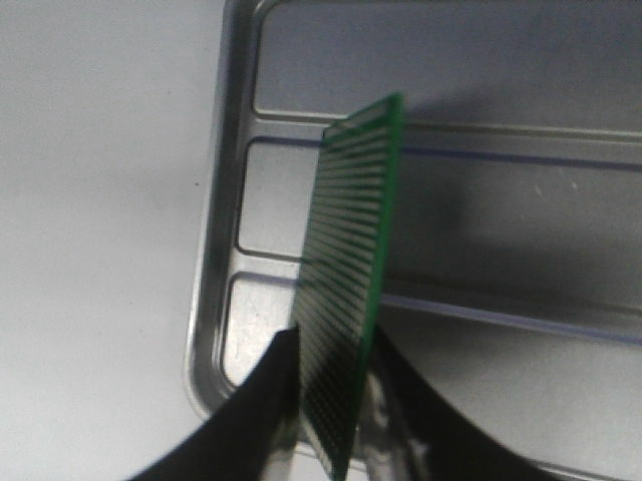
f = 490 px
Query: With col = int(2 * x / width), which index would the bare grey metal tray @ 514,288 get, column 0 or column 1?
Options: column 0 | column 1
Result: column 1
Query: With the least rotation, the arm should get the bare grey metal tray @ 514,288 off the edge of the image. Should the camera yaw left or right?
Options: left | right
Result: left
